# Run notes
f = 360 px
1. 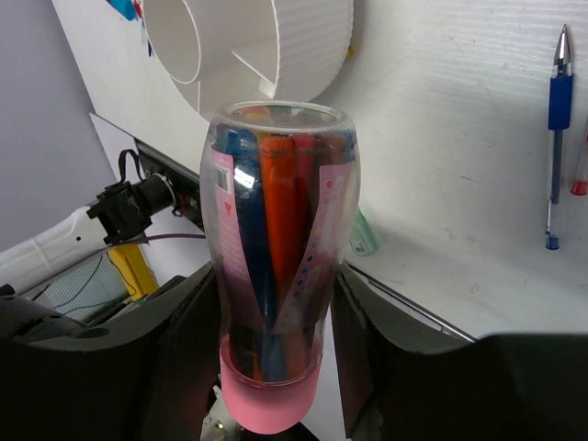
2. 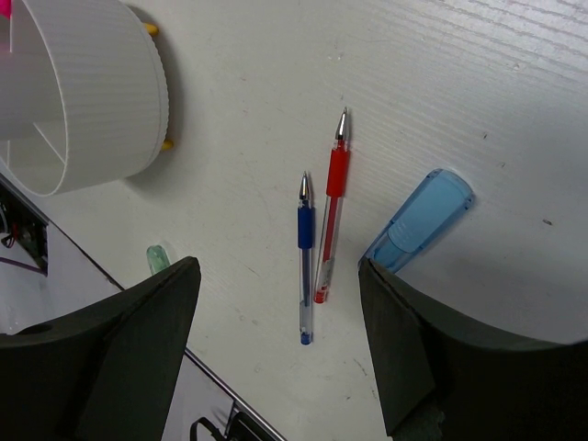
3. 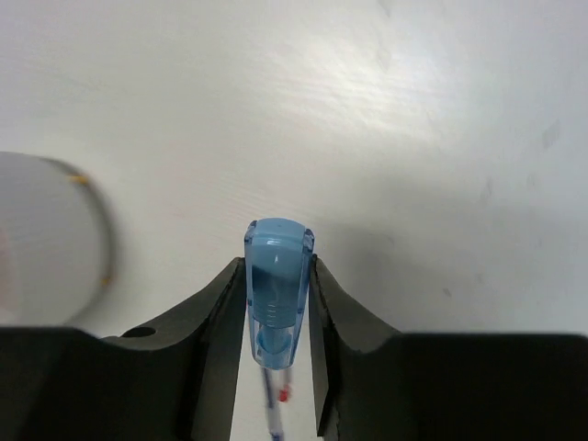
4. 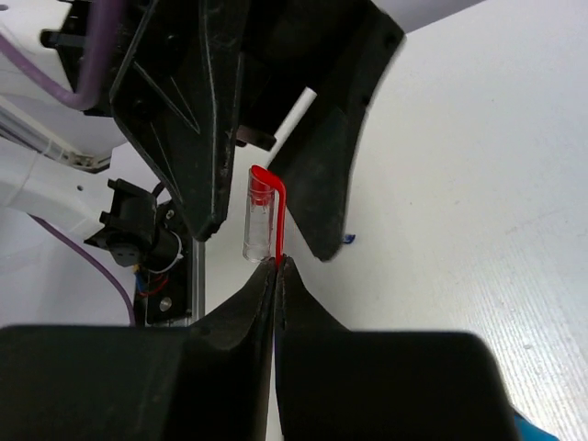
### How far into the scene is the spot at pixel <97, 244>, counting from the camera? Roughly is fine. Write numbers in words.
forty-three centimetres

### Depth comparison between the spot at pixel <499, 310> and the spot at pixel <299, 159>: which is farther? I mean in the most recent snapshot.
the spot at pixel <499, 310>

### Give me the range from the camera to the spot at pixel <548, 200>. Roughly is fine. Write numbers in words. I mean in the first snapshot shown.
twenty-three centimetres

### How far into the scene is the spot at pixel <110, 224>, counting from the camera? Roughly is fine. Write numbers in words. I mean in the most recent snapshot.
forty-one centimetres

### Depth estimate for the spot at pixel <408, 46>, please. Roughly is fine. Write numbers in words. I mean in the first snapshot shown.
twenty-five centimetres

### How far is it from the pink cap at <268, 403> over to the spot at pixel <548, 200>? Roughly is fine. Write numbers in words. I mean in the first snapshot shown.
twenty-two centimetres

